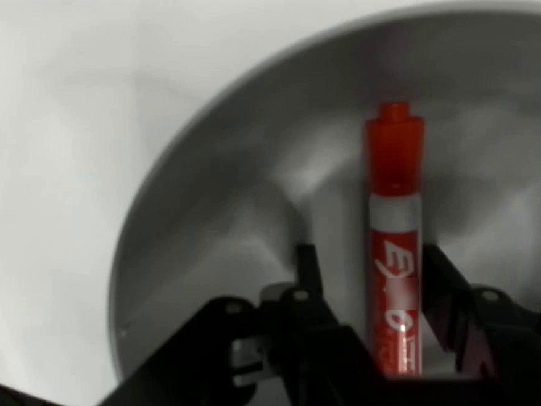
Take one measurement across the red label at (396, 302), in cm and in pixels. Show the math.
Actual span ≈ 1.6 cm
Edges: (371, 302), (420, 302)
Span in the image = 420 − 371 = 49 px
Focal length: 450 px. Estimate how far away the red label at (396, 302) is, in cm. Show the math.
Distance from the camera = focal length × actual span / span in the image = 450 × 1.6 / 49 = 14.7 cm
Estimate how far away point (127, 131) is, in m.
0.170
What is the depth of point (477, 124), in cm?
14.9
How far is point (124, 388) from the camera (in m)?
0.090
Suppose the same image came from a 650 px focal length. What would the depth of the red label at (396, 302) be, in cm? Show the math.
Distance from the camera = focal length × actual span / span in the image = 650 × 1.6 / 49 = 21.2 cm
